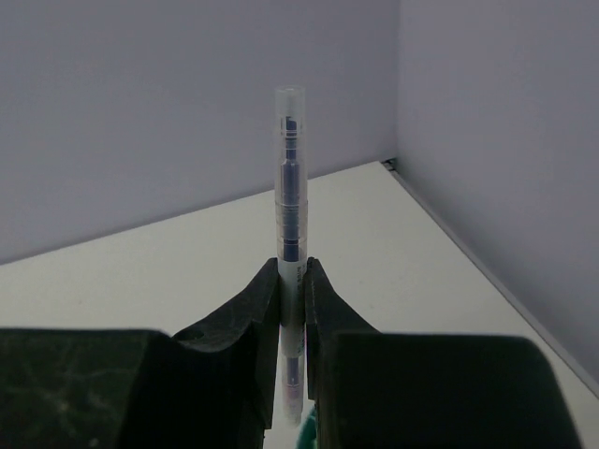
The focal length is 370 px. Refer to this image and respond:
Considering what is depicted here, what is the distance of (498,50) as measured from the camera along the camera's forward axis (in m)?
0.385

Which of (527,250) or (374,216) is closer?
(527,250)

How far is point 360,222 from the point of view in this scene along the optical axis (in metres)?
0.563

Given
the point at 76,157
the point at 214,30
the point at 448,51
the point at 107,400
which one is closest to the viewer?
the point at 107,400

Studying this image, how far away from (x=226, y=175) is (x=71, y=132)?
23.5cm

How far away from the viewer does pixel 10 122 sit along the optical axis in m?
0.494

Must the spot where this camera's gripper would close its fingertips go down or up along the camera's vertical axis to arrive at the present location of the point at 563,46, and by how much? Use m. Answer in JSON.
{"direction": "up", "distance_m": 0.171}

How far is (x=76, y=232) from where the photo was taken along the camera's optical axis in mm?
619

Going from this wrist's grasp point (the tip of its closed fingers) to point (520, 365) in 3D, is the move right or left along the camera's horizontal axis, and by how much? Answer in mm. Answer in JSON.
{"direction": "right", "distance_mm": 24}

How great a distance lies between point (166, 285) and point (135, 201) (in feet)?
0.606

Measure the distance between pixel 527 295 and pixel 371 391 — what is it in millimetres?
492

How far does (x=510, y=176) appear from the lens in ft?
1.379

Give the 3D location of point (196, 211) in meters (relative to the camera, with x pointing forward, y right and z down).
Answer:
(0.640, -0.195, -0.017)

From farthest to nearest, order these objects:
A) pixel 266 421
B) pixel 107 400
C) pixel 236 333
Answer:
pixel 266 421, pixel 236 333, pixel 107 400

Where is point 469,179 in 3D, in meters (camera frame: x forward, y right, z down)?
(0.496, 0.219, -0.058)

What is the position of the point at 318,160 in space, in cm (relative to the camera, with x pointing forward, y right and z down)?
(66.9, 2.0, -11.1)

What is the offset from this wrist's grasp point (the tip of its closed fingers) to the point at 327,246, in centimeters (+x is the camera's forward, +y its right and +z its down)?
(38.2, 3.4, 1.6)

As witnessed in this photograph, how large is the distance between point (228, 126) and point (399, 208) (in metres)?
0.299

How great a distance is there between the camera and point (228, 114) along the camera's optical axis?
572 mm

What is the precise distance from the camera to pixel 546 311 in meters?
0.420

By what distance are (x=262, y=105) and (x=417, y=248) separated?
322mm

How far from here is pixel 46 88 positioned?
48.2 cm

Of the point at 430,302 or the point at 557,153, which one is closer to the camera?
the point at 557,153

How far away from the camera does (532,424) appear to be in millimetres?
29

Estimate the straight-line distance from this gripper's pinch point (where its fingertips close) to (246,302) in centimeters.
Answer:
5.3

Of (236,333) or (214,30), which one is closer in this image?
(236,333)

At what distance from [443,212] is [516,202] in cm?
15.4
